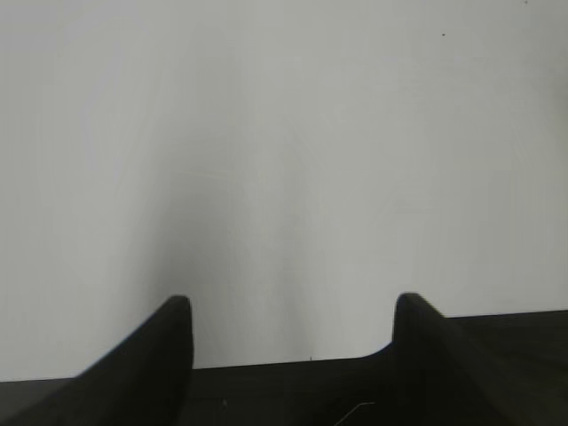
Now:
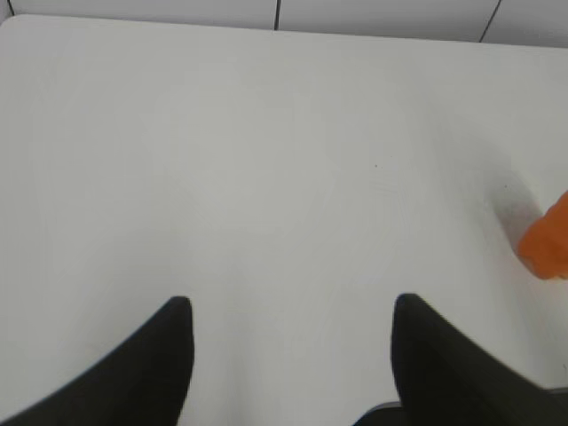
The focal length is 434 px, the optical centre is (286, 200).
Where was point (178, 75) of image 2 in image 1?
out of view
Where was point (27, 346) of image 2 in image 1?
[76, 299]
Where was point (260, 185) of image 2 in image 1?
[301, 94]
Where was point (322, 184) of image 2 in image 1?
[379, 85]
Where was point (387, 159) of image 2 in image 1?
[468, 38]
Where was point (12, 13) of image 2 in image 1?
out of view
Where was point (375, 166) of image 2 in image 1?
[451, 51]
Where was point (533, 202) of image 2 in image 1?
out of view
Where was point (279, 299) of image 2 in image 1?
[322, 242]
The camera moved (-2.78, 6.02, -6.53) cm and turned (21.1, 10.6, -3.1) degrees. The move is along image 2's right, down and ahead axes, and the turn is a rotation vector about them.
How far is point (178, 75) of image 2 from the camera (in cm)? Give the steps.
In image 1: out of view, so can't triangulate
Estimated depth: about 51.9 cm
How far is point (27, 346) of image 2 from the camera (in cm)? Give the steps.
In image 1: (76, 299)
Lens distortion: small
With the camera's turn undone = (76, 299) rotated by (-21.1, -10.6, 3.1) degrees = (-100, 502)
Disparity in y = 502 - 346 = 156 px
Pixels from centre = 502 - 200 = 302 px
Depth = (focal length * move down - pixels from centre * move ahead) / disparity = (434 * 6.02 - 302 * (-6.53)) / 156 = (2612.68 - (-1972.06)) / 156 = 4584.74 / 156 = 29.4 cm
